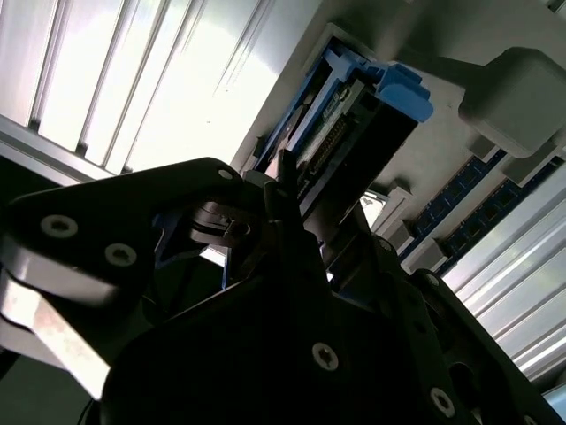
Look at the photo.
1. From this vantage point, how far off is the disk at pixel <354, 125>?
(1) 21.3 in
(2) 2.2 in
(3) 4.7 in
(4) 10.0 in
(3) 4.7 in
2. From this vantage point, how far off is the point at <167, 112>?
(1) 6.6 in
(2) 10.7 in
(2) 10.7 in
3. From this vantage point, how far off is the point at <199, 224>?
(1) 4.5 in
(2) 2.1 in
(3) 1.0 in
(1) 4.5 in
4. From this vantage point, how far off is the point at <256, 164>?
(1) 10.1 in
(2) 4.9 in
(1) 10.1 in
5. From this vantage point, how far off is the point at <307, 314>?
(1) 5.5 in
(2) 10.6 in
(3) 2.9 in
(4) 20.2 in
(3) 2.9 in
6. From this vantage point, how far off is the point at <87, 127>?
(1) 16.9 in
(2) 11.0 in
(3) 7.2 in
(2) 11.0 in
